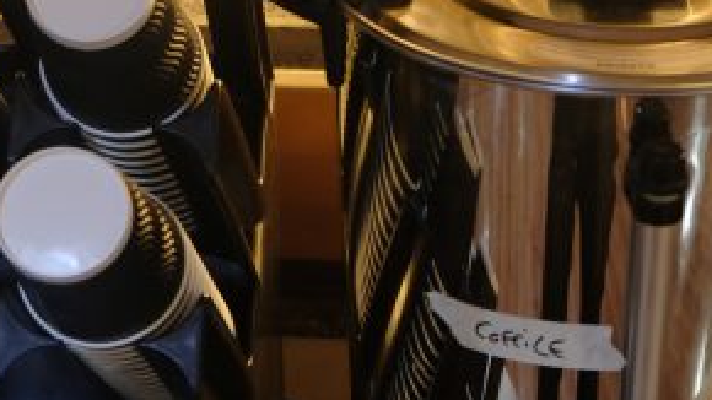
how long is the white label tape 88 mm
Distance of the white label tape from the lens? 955 mm
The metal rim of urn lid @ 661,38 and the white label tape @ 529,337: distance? 143 mm
